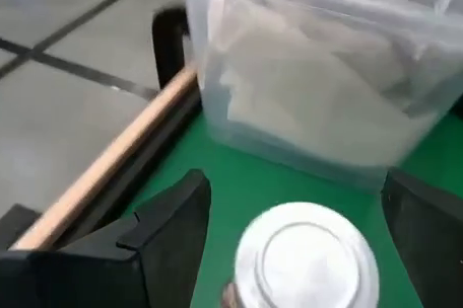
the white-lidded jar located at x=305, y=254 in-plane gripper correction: right by 0.3 cm, down by 1.8 cm
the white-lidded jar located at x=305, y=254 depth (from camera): 10.4 cm
